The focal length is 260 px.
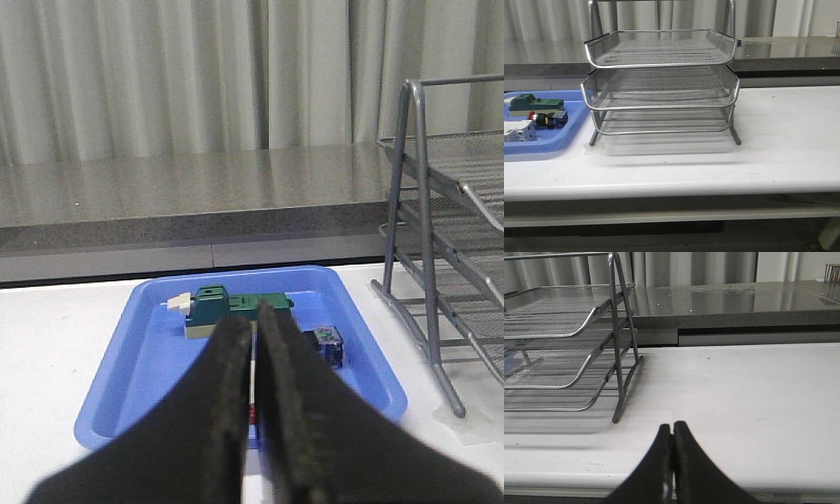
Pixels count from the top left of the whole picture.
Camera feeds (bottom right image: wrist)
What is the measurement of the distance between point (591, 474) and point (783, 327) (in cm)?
61.7

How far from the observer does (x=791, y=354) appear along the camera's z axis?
2.187 ft

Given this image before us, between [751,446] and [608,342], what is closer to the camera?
[751,446]

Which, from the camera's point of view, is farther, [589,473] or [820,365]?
[820,365]

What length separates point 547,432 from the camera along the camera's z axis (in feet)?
1.41

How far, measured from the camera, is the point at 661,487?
0.07 metres

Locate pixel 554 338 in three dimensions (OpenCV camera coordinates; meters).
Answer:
(-0.164, -0.047, 0.367)

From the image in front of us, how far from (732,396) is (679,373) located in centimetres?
15.0

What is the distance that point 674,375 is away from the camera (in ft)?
1.94

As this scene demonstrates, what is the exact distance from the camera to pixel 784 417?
43.4 centimetres

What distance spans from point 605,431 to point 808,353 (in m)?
0.54

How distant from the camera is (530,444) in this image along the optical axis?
1.330ft

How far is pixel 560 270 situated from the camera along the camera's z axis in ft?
4.33

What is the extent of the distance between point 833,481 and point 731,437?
136 mm

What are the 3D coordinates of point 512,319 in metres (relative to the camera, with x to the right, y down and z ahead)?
(-0.311, -0.104, 0.515)

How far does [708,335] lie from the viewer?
740 mm

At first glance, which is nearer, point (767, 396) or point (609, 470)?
point (609, 470)
